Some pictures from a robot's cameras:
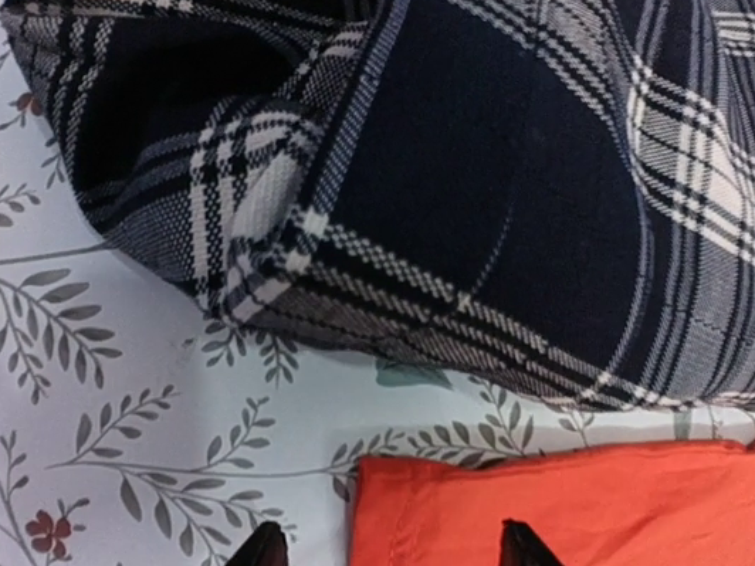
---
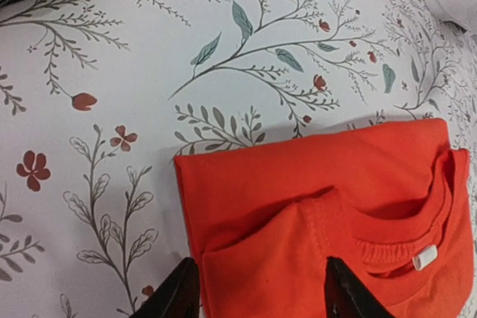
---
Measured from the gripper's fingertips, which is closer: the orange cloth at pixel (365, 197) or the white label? The orange cloth.
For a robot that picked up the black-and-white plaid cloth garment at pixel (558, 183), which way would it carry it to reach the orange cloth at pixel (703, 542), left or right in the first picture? Right.
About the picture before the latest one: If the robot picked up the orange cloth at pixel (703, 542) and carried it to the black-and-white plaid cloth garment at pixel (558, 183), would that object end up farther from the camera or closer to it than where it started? Closer.
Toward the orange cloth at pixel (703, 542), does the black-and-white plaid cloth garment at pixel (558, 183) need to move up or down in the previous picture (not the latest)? Down.
